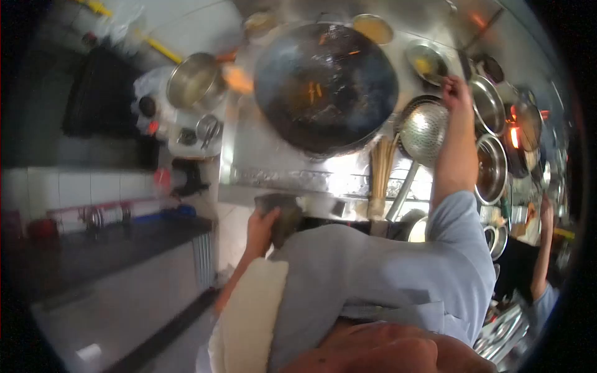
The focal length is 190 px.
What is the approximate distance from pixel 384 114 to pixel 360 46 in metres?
0.27

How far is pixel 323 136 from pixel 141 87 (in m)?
1.17

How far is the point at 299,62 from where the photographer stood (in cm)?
56.4

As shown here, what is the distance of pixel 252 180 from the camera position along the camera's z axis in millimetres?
728

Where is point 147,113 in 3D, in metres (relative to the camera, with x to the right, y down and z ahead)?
(-0.915, -0.407, 0.915)

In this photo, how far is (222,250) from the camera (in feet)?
4.55

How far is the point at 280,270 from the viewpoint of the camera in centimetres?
29.6

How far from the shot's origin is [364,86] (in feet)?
1.79

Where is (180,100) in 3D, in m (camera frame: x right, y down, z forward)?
(-0.545, -0.384, 0.781)

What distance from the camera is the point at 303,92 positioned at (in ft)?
1.95

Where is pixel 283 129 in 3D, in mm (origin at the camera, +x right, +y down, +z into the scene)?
(-22, -159, 628)

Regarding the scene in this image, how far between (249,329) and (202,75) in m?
0.89

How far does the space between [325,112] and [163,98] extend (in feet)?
3.38

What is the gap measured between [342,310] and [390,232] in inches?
34.09

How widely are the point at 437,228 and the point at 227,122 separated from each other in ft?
2.53

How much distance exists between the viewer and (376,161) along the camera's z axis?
0.58 meters

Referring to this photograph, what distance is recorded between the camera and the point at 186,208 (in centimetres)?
130.8

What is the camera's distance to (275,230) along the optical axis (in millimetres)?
461
